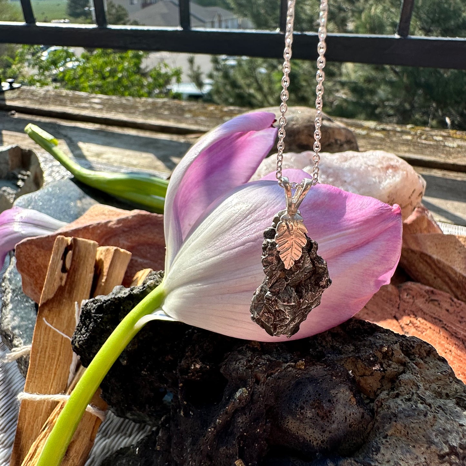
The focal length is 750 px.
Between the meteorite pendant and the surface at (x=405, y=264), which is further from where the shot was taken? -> surface at (x=405, y=264)
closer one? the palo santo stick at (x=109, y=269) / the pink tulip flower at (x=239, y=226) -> pink tulip flower
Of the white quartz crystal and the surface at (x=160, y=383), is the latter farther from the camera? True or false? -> False
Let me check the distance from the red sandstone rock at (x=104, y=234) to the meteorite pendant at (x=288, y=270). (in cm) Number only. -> 10.3
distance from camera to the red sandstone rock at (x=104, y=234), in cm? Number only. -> 25.0
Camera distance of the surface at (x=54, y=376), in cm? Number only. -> 20.9
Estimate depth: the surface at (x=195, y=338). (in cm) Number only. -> 18.6
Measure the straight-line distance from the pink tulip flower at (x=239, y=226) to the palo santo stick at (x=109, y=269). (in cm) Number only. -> 6.3
